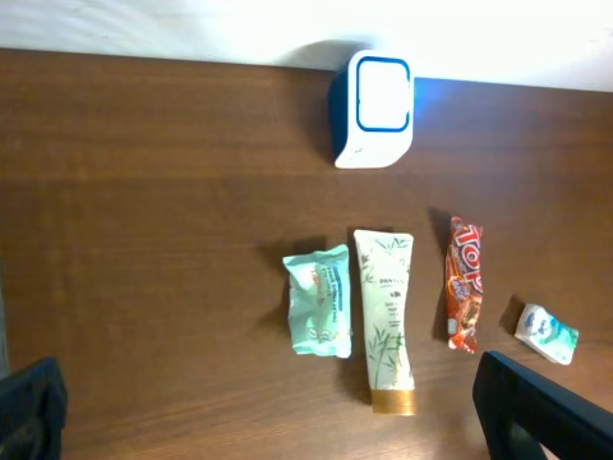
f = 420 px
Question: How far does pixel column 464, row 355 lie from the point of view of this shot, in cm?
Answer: 55.6 cm.

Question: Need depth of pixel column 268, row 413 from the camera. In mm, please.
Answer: 448 mm.

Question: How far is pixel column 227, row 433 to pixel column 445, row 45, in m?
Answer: 0.548 m.

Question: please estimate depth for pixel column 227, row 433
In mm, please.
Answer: 429 mm.

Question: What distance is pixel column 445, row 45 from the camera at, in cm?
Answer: 56.5 cm.

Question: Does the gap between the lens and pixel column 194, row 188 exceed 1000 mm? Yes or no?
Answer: No.

